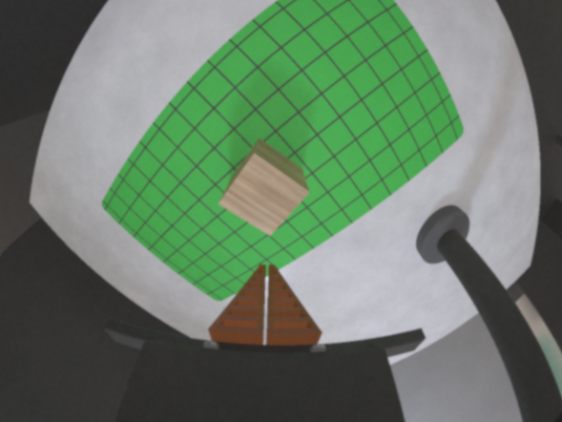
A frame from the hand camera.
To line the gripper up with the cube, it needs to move 0.3 centimeters to the left.
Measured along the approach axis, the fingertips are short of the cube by 8.2 centimeters.
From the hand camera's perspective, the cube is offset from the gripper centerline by 0.8 centimeters up.
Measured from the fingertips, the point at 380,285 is 28.2 centimeters away.
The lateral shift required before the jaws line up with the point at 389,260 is 17.1 centimeters to the right.
